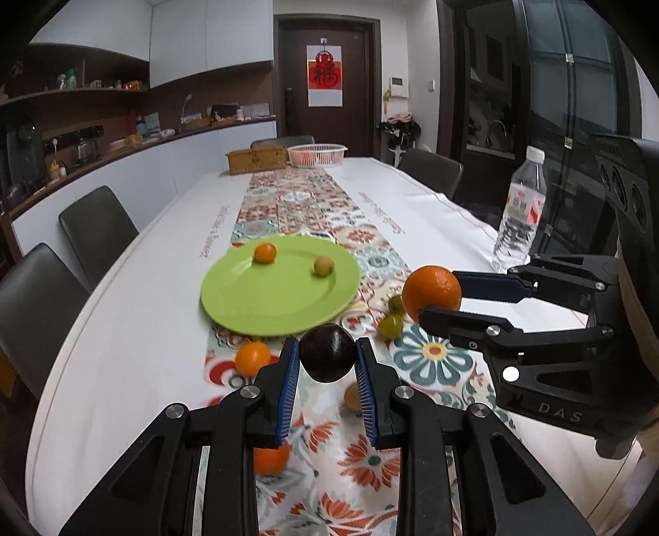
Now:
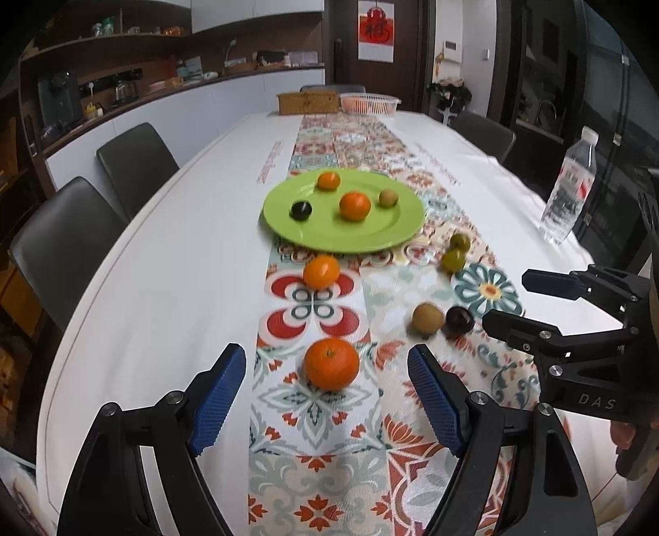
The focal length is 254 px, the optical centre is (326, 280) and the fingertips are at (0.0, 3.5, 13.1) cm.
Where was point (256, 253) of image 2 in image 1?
[193, 339]
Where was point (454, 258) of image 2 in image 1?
[390, 324]
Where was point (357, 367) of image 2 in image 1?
[291, 449]
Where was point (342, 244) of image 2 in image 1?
[274, 325]
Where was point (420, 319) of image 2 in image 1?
[353, 397]
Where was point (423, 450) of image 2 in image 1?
[364, 522]
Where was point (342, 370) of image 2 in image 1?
[276, 453]
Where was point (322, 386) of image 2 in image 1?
[259, 470]
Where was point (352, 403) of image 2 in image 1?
[289, 484]
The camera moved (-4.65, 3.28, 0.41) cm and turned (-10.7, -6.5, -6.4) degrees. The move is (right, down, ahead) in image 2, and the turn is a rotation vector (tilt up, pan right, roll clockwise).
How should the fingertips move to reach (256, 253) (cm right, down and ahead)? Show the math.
Match in image 1: (193, 339)
Lens distortion: too large to triangulate
Estimated depth ≈ 29.4 cm
Right of the camera ≈ -8.4 cm
Down from the camera ≈ -3.2 cm
Offset = (right, down, depth) - fingertips = (-8.4, -3.2, 29.4) - (0.0, 3.5, 13.1) = (-8.4, -6.7, 16.3) cm
Between the fingers? no
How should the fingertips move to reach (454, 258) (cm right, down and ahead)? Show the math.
Match in image 1: (390, 324)
Lens distortion: too large to triangulate
Estimated depth ≈ 25.3 cm
Right of the camera ≈ 14.1 cm
Down from the camera ≈ -2.4 cm
Offset = (right, down, depth) - fingertips = (14.1, -2.4, 25.3) - (0.0, 3.5, 13.1) = (14.1, -5.9, 12.2) cm
Between the fingers? no
